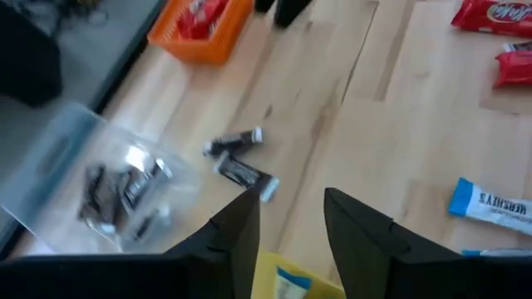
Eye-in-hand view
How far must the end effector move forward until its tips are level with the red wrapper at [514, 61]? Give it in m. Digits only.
0.177
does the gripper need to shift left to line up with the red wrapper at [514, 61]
No.
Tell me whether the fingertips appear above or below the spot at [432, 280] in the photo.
Above.
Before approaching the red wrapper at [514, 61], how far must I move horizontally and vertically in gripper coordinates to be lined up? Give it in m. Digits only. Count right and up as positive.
0.227, 0.050
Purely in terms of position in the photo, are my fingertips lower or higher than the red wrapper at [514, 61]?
Lower.
